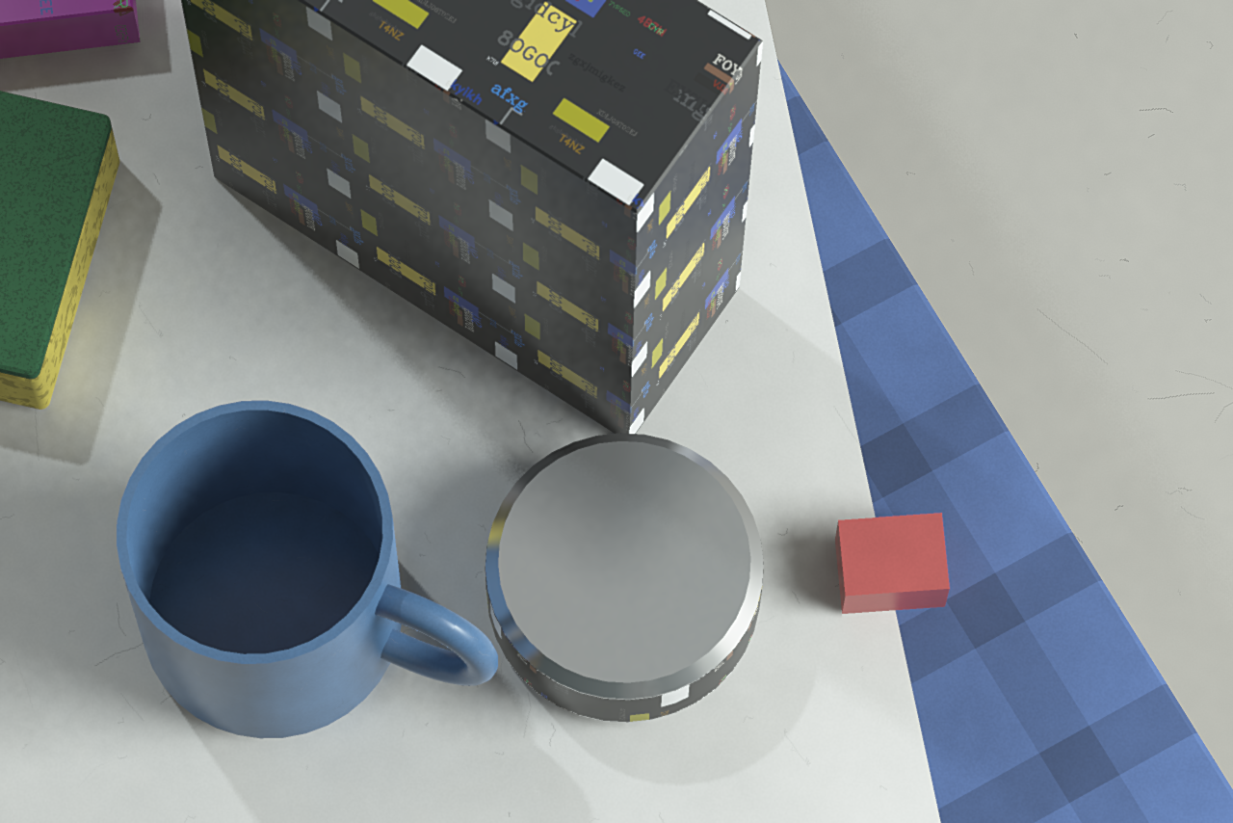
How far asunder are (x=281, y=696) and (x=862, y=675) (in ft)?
0.60

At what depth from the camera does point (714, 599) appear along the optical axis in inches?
57.55

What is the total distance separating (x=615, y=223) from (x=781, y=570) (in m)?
0.20

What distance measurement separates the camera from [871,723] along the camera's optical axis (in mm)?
1486

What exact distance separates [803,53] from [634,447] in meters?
1.00

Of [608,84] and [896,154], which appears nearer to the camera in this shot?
[608,84]

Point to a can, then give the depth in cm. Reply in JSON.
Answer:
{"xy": [623, 577], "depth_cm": 146.4}

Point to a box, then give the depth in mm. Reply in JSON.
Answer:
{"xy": [504, 167], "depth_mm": 1361}

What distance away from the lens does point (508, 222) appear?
4.594ft

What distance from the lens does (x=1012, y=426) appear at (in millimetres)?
2387

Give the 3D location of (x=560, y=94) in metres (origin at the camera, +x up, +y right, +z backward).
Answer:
(0.088, -0.016, -1.337)

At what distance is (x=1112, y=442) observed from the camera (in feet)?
7.83

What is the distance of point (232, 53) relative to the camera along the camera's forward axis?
1.42m

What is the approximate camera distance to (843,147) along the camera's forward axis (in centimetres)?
243.5

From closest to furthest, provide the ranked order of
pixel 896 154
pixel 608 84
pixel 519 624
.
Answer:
pixel 608 84 → pixel 519 624 → pixel 896 154

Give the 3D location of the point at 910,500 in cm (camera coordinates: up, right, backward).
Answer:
(-2.8, 9.2, -151.0)

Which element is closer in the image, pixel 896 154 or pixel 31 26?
pixel 31 26

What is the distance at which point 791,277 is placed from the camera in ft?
5.03

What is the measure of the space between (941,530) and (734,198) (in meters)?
0.13
